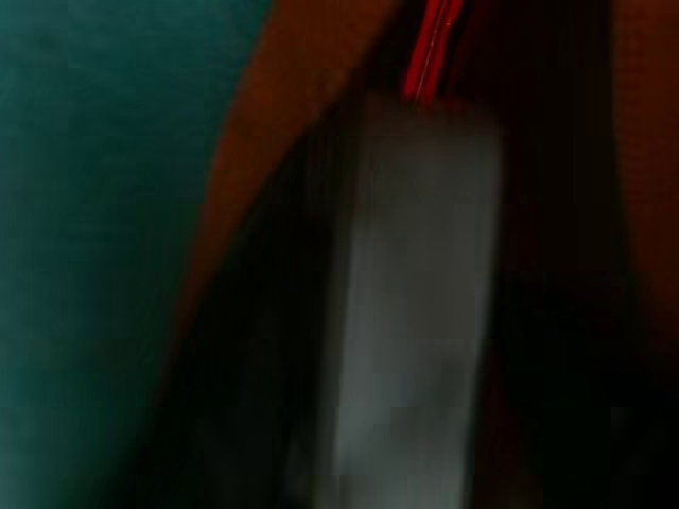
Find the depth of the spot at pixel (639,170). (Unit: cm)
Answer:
It's 7.7 cm away.
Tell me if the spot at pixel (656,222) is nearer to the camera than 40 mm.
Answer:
no
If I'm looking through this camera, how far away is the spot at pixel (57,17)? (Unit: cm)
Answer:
Its depth is about 7.9 cm.
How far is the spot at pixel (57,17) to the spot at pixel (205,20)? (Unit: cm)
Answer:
Around 2.9 cm, point to point.
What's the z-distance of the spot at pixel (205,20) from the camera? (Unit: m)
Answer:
The depth is 0.078 m.
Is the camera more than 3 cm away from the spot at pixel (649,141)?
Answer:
yes
